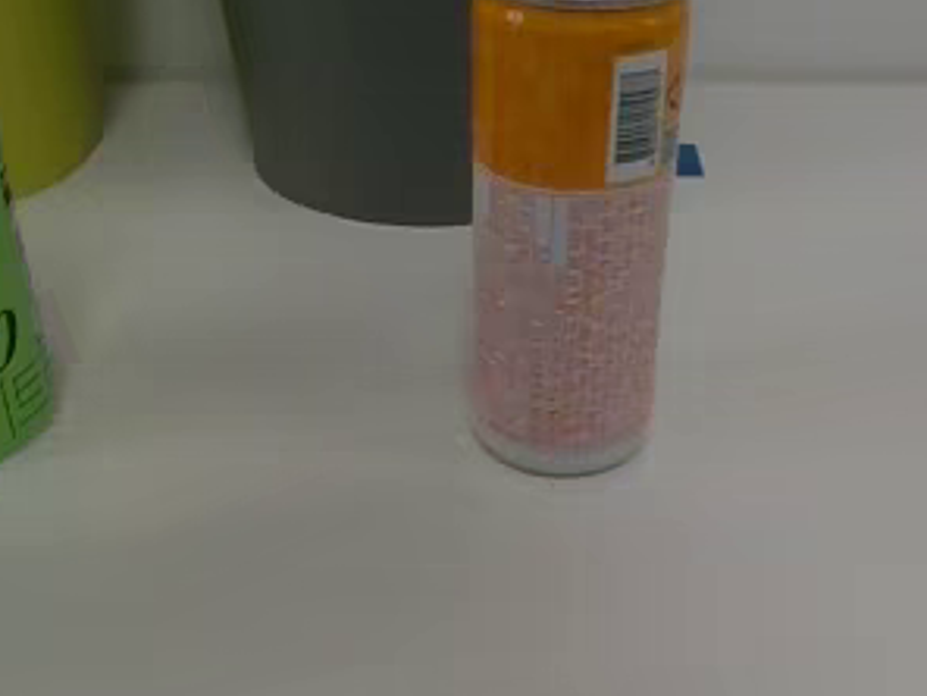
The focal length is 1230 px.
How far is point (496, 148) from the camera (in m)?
0.299
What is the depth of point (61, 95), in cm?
50.1
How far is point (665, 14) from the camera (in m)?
0.280
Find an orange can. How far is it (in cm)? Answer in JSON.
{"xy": [577, 208], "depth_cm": 29.9}
